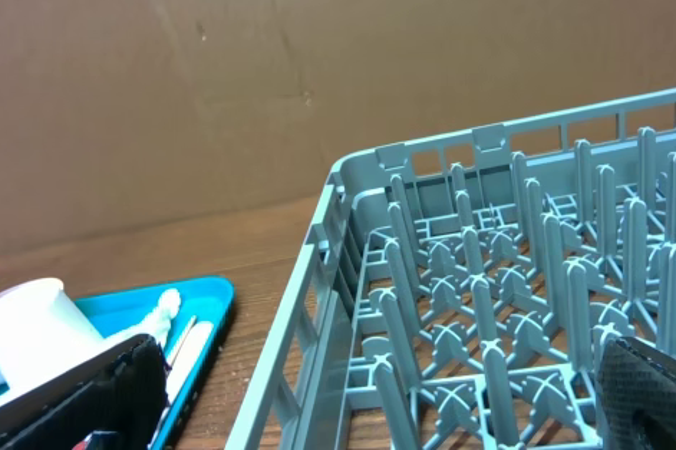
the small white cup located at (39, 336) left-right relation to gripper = Left.
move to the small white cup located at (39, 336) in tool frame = Left: 26.2 cm, then down: 17.5 cm, then forward: 19.9 cm.
